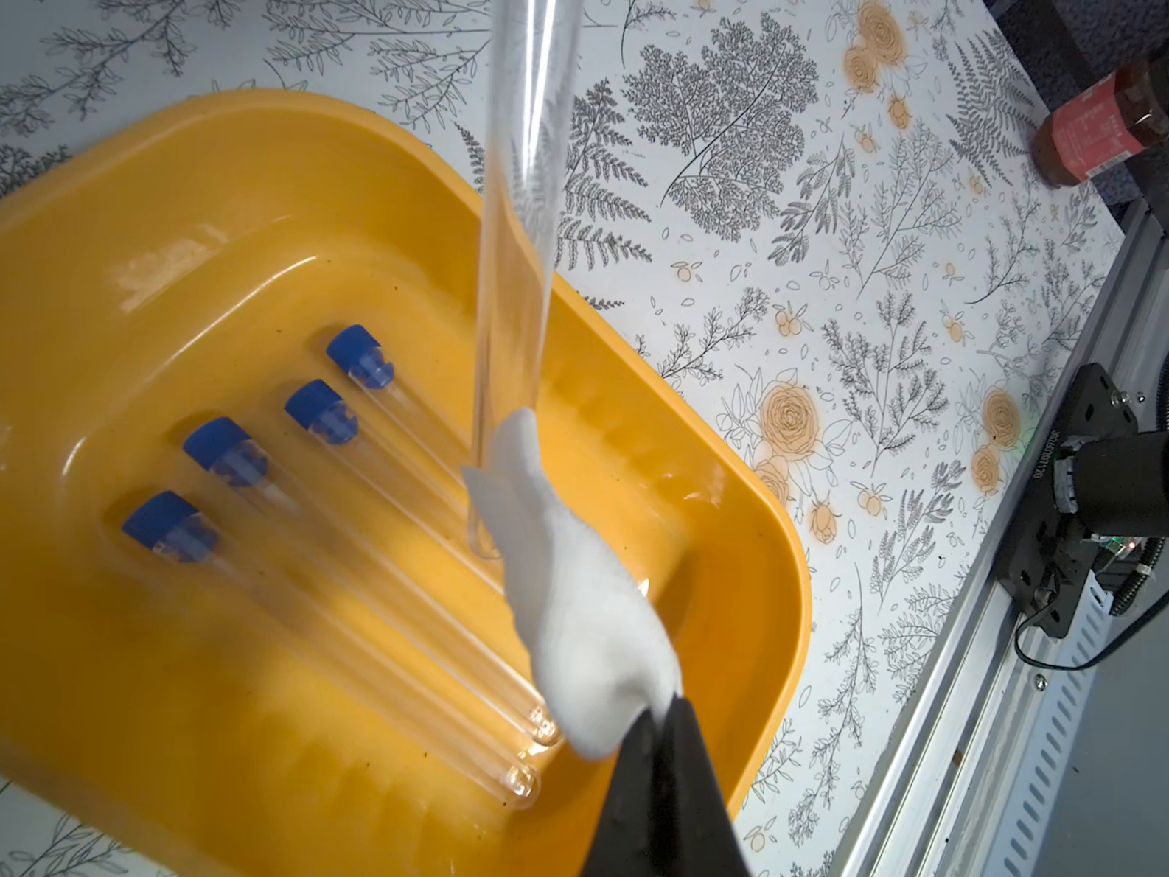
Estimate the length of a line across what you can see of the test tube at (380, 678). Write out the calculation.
Actual span: about 15.9 cm
Edge pixels: (141, 506), (536, 790)
Apparent span = sqrt((536 - 141)^2 + (790 - 506)^2) = 486 px
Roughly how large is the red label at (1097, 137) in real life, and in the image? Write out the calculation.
Actual span: about 5.4 cm
Edge pixels: (1076, 97), (1112, 165)
Apparent span = sqrt((1112 - 1076)^2 + (165 - 97)^2) = 77 px
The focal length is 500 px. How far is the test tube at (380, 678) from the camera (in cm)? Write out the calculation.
Distance from the camera = focal length * actual span / apparent span = 500 * 15.9 / 486 = 16.4 cm
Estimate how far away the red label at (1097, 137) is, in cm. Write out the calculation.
Distance from the camera = focal length * actual span / apparent span = 500 * 5.4 / 77 = 35.1 cm
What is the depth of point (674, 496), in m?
0.220
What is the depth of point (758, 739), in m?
0.168
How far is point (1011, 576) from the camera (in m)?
0.316
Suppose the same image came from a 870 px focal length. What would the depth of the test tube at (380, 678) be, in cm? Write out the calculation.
Distance from the camera = focal length * actual span / apparent span = 870 * 15.9 / 486 = 28.5 cm
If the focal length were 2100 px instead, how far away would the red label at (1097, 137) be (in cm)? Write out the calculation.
Distance from the camera = focal length * actual span / apparent span = 2100 * 5.4 / 77 = 147.3 cm
